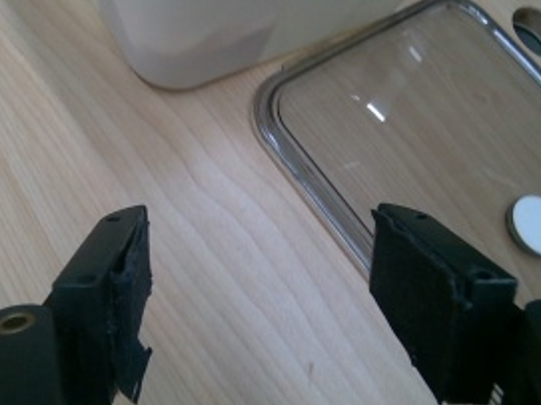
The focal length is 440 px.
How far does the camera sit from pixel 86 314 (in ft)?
0.22

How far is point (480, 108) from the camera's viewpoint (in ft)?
0.92

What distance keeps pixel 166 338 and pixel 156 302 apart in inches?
0.60

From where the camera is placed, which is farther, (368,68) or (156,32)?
(368,68)

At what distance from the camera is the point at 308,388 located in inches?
7.28

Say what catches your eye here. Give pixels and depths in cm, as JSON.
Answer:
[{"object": "disc", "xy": [540, 228], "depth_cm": 25.4}]

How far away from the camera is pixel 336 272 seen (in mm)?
209

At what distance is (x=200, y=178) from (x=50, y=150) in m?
0.07

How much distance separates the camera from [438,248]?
81 mm

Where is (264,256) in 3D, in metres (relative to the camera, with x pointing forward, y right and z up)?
(0.201, -0.003, -0.025)

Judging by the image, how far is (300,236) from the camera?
0.21m

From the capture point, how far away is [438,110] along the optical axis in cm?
26.9

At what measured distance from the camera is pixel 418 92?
0.27 m

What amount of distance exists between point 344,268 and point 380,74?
12.4 centimetres

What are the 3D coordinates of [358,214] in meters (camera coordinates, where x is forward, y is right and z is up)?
(0.223, 0.043, -0.006)

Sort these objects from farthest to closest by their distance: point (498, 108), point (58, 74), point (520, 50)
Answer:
point (520, 50), point (498, 108), point (58, 74)

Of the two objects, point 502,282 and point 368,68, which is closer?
point 502,282

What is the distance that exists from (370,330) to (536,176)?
0.15 meters
